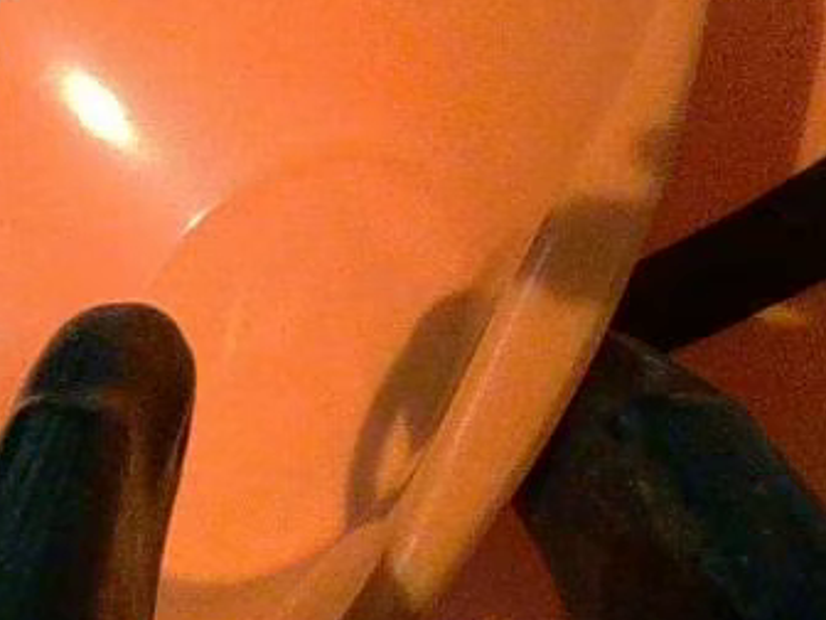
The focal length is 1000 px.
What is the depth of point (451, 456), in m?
0.076
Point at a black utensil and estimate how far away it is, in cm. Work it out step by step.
Pixel: (765, 237)
Edges: (745, 206), (796, 296)
Apparent span = √((796 - 745)² + (296 - 206)²) = 103 px
Actual span ≈ 1.2 cm
Depth = focal length × actual span / apparent span = 1000 × 1.2 / 103 = 11.7 cm
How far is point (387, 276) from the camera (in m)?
0.169
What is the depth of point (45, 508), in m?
0.066
